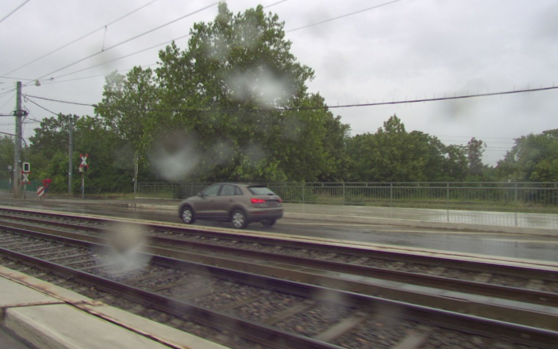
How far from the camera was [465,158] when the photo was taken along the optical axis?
83.0 m

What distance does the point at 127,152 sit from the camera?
50.6 m

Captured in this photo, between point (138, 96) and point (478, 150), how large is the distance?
6751cm

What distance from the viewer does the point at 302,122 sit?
26.9 meters

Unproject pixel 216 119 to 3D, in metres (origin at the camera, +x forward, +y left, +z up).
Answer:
(25.51, 4.00, 3.38)

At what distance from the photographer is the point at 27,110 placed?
119 ft

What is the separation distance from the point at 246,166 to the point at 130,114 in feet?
82.2

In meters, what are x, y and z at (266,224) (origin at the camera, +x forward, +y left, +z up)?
(12.76, 0.42, -1.52)

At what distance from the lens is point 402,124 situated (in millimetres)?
47264

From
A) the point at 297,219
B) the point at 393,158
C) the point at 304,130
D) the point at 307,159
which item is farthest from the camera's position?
the point at 393,158

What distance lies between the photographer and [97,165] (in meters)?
45.0

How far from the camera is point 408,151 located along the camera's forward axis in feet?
157

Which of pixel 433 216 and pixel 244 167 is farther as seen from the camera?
pixel 244 167

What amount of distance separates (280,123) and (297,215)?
15.0m

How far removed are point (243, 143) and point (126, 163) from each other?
80.9 ft

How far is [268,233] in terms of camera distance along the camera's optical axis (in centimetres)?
1045

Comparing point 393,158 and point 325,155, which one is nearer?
point 325,155

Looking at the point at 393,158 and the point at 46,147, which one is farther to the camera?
the point at 46,147

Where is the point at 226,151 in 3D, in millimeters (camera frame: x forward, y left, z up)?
(25968, 3440, 1447)

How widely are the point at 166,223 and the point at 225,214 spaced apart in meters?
2.04

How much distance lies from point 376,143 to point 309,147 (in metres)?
19.9

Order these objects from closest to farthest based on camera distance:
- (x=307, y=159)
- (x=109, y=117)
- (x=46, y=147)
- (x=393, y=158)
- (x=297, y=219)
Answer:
(x=297, y=219) < (x=307, y=159) < (x=109, y=117) < (x=393, y=158) < (x=46, y=147)

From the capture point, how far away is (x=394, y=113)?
159 feet
